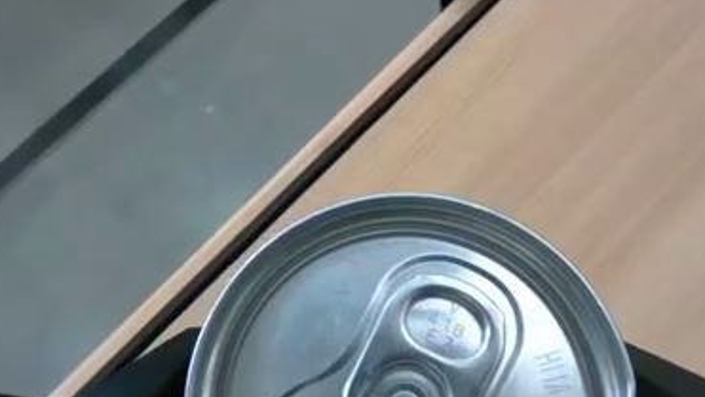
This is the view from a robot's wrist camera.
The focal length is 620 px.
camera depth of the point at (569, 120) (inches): 12.3
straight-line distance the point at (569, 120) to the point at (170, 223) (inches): 46.1
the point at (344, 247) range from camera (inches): 3.3
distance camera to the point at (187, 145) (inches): 56.5
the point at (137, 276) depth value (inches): 52.0
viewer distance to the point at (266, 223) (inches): 13.7
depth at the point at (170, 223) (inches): 53.5
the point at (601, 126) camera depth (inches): 12.1
